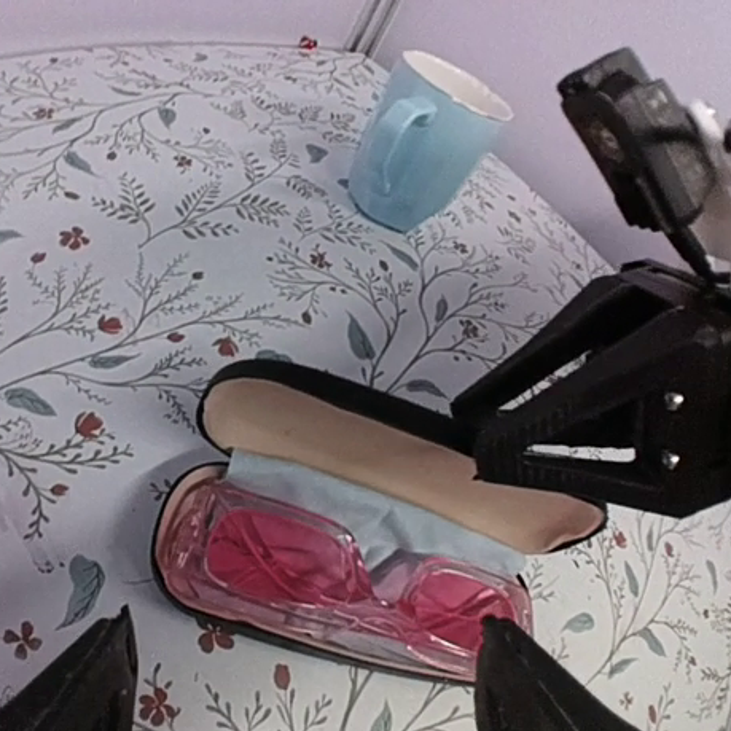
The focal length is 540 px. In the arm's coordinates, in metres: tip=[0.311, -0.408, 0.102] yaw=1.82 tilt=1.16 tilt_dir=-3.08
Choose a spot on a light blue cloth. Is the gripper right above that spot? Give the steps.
Light blue cloth: at (383, 524)
Where the gripper would land: (199, 689)
Error right in the picture ≈ 0.058 m
Error up in the picture ≈ 0.061 m
Picture right, in the arm's axes = (cos(yaw), sin(yaw)) = (cos(1.82), sin(1.82)) = (-0.247, 0.969)
Picture up, in the arm's axes = (-sin(yaw), cos(yaw)) = (-0.969, -0.247)
Move = error right * picture right + error up * picture up = 0.058 * (-0.247, 0.969) + 0.061 * (-0.969, -0.247) = (-0.073, 0.041) m
Target = tip + move = (0.311, -0.408) + (-0.073, 0.041) = (0.238, -0.367) m
Distance to move = sqrt((-0.073)^2 + 0.041^2) = 0.084 m
Lined up (within 0.02 m)? 0.084 >= 0.02, so no
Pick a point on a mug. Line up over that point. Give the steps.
Mug: at (437, 120)
Where the gripper would land: (199, 689)
Error right in the picture ≈ 0.082 m
Error up in the picture ≈ 0.277 m
Picture right, in the arm's axes = (cos(yaw), sin(yaw)) = (cos(1.82), sin(1.82)) = (-0.247, 0.969)
Picture up, in the arm's axes = (-sin(yaw), cos(yaw)) = (-0.969, -0.247)
Move = error right * picture right + error up * picture up = 0.082 * (-0.247, 0.969) + 0.277 * (-0.969, -0.247) = (-0.289, 0.011) m
Target = tip + move = (0.311, -0.408) + (-0.289, 0.011) = (0.022, -0.397) m
Distance to move = sqrt((-0.289)^2 + 0.011^2) = 0.289 m
Lined up to begin with (within 0.02 m)? 0.289 >= 0.02, so no
